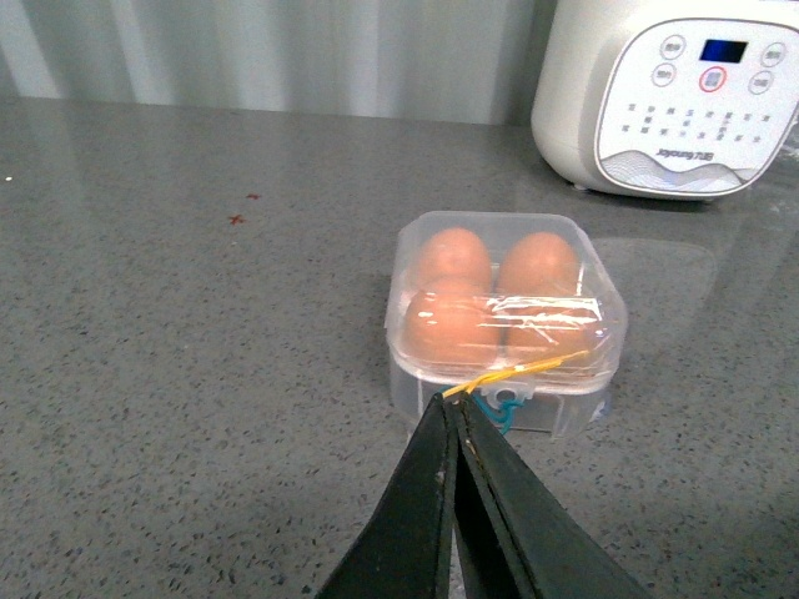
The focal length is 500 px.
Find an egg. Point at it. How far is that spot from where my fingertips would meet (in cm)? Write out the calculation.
Where the fingertips would meet: pixel (442, 412), depth ≈ 10.2 cm
Egg: pixel (453, 252), depth ≈ 24.1 cm
Ahead = object depth - fingertip depth = 24.1 - 10.2 = 13.9 cm
Right of the fingertips ≈ 1.8 cm
Down from the fingertips ≈ -4.8 cm
Total distance = √(ahead² + right² + down²) = √(13.9² + 1.8² + (-4.8)²) = 14.8 cm
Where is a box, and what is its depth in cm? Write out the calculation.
Location: (478, 321)
Edge pixels: (387, 311), (624, 332)
Apparent size = √((624 - 387)² + (332 - 311)²) = 238 px
Actual size ≈ 9.8 cm
Distance from the camera = focal length × actual size / apparent size = 500 × 9.8 / 238 = 20.6 cm
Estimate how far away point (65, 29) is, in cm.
62.5
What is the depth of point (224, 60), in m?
0.64
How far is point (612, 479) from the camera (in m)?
0.21
